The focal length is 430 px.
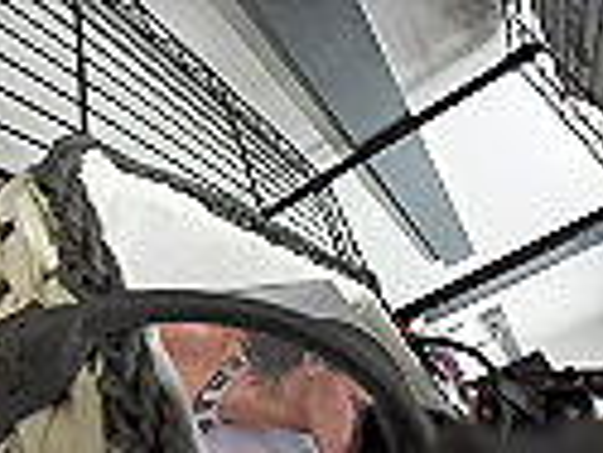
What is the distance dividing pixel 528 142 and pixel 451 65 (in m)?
0.430

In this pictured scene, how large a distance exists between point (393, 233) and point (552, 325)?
10.883 ft

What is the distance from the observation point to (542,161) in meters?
1.238

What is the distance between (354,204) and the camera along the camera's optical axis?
1127 mm

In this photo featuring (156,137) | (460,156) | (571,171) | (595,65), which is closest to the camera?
(595,65)

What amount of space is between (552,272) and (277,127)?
2.159 m

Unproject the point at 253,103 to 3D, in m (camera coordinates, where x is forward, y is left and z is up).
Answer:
(0.766, 0.084, 0.215)

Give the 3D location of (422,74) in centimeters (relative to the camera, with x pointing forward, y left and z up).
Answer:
(83.3, -23.2, 29.2)

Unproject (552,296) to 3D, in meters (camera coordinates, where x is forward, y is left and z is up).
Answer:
(2.887, -1.714, -0.478)

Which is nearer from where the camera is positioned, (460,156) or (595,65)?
(595,65)

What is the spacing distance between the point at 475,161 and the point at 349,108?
50.2 cm

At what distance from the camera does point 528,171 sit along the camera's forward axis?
125.4 centimetres

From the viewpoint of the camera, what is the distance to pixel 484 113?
96.9 cm

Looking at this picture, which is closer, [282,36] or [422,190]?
[282,36]

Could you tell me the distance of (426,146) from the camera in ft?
3.132

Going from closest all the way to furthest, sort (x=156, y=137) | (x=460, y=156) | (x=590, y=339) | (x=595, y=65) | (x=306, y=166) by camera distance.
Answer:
1. (x=595, y=65)
2. (x=156, y=137)
3. (x=306, y=166)
4. (x=460, y=156)
5. (x=590, y=339)

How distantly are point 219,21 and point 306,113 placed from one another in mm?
249

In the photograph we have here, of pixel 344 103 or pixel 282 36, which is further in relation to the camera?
pixel 344 103

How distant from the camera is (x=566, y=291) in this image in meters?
2.935

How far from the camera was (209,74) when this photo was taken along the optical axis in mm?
667

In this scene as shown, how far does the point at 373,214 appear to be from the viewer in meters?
1.201

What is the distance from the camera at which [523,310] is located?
9.649 feet

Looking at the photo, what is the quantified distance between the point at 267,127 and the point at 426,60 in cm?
32.2
